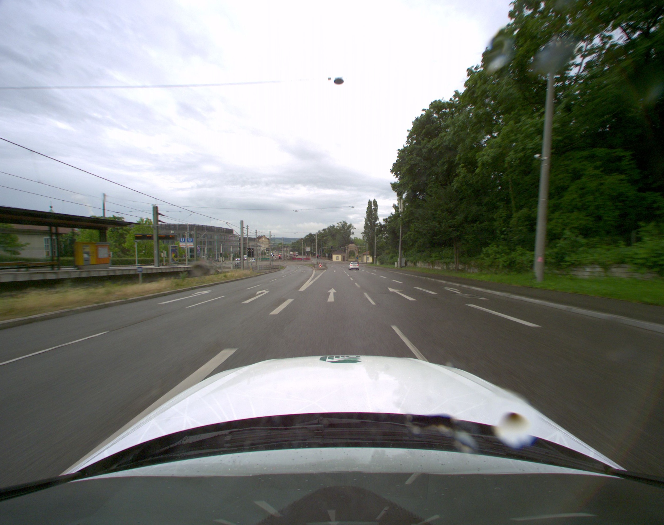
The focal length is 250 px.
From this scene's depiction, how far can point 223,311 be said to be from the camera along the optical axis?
7.67 m

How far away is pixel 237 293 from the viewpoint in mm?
12201

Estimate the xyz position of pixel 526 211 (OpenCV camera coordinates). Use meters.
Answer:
(12.94, -3.35, 16.95)

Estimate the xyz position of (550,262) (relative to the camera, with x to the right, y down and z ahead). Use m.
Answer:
(12.03, 0.06, 14.00)

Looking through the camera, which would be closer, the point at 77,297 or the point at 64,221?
the point at 77,297

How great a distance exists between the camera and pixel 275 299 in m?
10.3

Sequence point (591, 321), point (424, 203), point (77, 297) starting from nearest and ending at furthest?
point (591, 321) → point (77, 297) → point (424, 203)

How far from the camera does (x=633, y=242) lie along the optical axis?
10875 mm

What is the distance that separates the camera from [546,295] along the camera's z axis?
30.2ft

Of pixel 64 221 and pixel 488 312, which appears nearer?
pixel 488 312

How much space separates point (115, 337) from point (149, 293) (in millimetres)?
7560

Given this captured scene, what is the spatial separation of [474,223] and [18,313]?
24.8 m

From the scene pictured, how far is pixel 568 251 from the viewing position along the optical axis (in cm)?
1276

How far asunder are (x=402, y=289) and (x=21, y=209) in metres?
19.1

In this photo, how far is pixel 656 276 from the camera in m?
9.20

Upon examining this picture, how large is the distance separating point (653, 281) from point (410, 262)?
32936mm

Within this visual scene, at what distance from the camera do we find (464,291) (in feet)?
38.5

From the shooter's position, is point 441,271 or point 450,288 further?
point 441,271

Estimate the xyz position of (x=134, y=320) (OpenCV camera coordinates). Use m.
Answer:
(-5.45, 1.57, 6.68)

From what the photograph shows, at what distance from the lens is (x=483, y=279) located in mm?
16570

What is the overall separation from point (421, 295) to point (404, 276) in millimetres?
11454

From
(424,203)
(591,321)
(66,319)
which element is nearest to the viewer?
(591,321)

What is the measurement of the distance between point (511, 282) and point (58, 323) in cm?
1850
